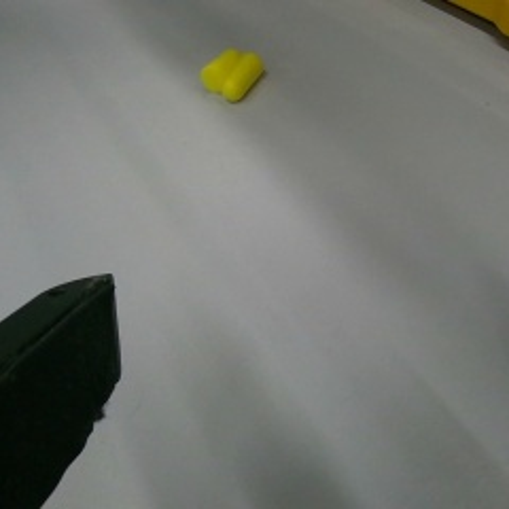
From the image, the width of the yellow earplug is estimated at 0.024 m.
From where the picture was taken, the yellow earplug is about 0.213 m away.
